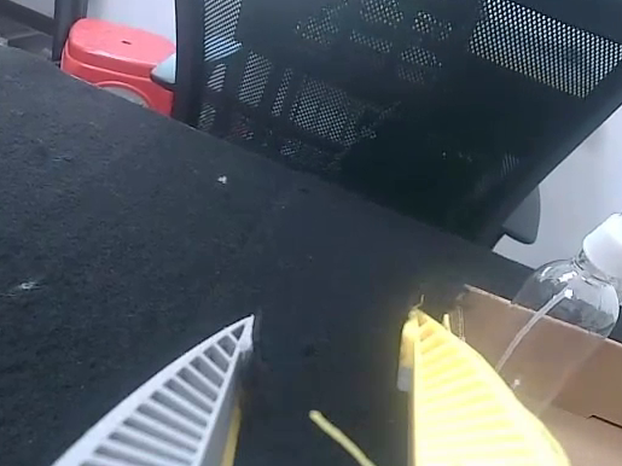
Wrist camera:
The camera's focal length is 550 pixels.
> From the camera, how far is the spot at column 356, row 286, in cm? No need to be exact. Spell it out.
thirty-five centimetres
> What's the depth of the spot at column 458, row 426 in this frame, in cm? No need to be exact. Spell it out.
nine centimetres
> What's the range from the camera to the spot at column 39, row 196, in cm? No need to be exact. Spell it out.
thirty-two centimetres
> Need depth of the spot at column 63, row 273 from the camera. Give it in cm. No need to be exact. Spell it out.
twenty-eight centimetres
